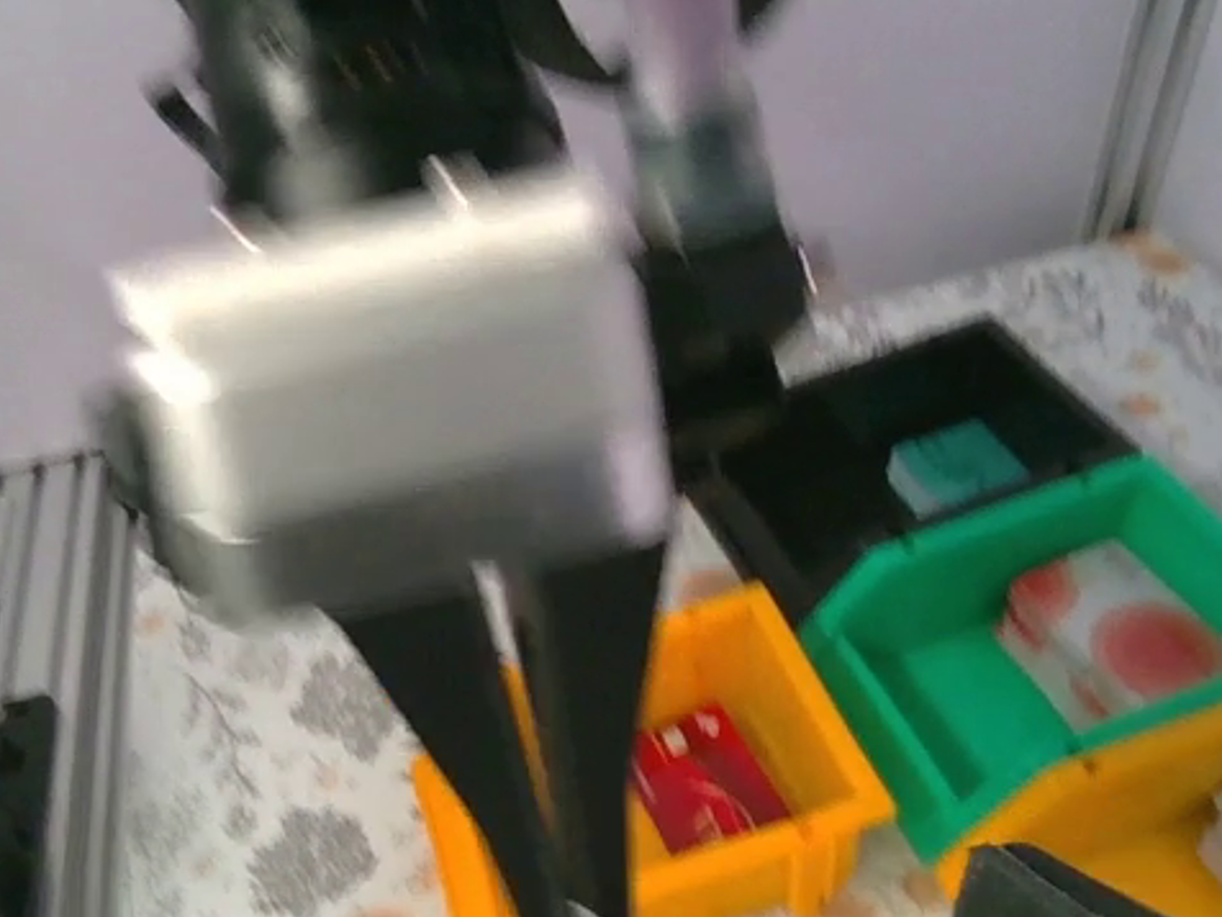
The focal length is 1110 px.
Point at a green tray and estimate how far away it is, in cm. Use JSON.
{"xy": [910, 743], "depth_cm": 46.7}
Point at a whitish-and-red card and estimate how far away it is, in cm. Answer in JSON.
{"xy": [1115, 638], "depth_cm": 48.4}
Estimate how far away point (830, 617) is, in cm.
50.7
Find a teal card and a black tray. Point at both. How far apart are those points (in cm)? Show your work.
Teal card: at (951, 466), depth ≈ 59.9 cm
Black tray: at (807, 509), depth ≈ 61.8 cm
Gap in the image plane ≈ 7.7 cm
Depth gap = 61.8 - 59.9 = 1.9 cm
Straight-line distance = √(gap in the image plane² + depth gap²) = √(7.7² + 1.9²) = 7.9 cm
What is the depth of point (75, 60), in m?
0.587
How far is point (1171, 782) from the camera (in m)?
0.425
